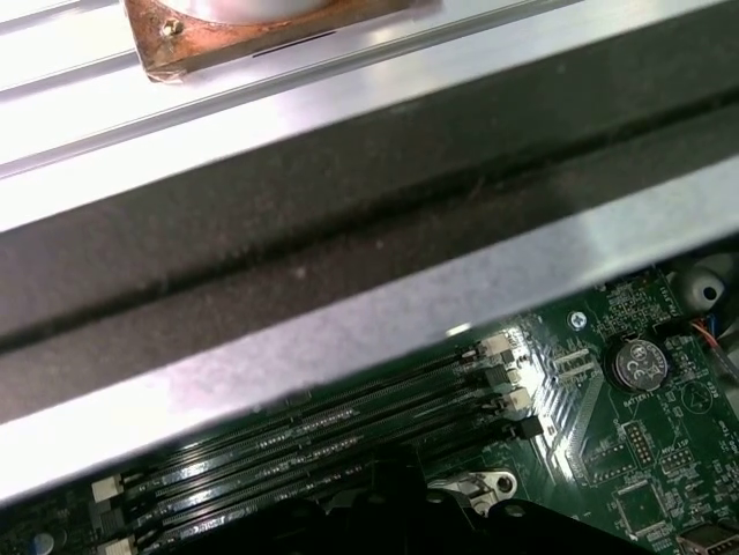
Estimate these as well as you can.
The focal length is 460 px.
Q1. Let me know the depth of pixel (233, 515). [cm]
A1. 16.6 cm

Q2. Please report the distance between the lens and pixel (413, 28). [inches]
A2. 9.3 in

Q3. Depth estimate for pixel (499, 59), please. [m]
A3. 0.235 m

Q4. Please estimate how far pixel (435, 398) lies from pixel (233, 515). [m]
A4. 0.086 m

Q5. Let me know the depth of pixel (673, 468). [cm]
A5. 17.3 cm

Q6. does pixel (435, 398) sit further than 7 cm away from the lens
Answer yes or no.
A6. yes

